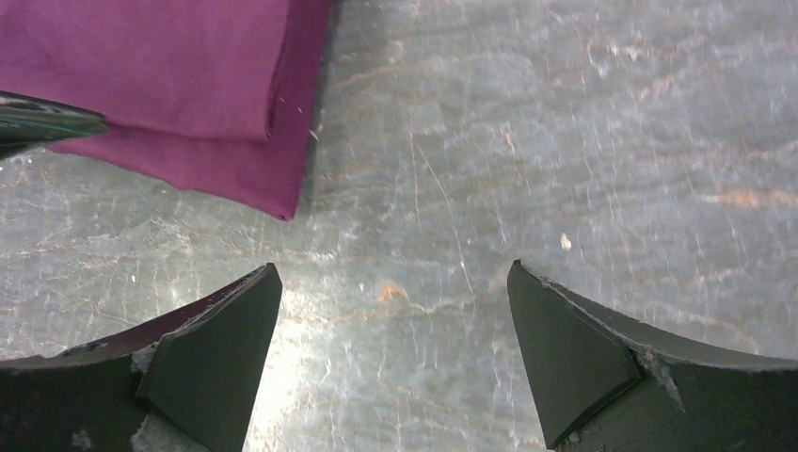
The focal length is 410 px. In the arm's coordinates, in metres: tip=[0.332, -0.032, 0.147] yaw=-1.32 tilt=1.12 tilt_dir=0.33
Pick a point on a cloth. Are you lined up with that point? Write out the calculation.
Cloth: at (195, 70)
Spot straight below the gripper: (426, 295)
Error right in the image ≈ -0.153 m
Error up in the image ≈ 0.150 m
Image right, in the arm's axes = (cos(yaw), sin(yaw)) = (cos(-1.32), sin(-1.32)) = (0.248, -0.969)
Image up, in the arm's axes = (-sin(yaw), cos(yaw)) = (0.969, 0.248)
Move = error right × image right + error up × image up = -0.153 × (0.248, -0.969) + 0.150 × (0.969, 0.248) = (0.107, 0.185) m
New position = tip + move = (0.332, -0.032) + (0.107, 0.185) = (0.439, 0.153) m
Distance to move = √(0.107² + 0.185²) = 0.214 m
Lined up (within 0.02 m)? 0.214 ≥ 0.02, so no
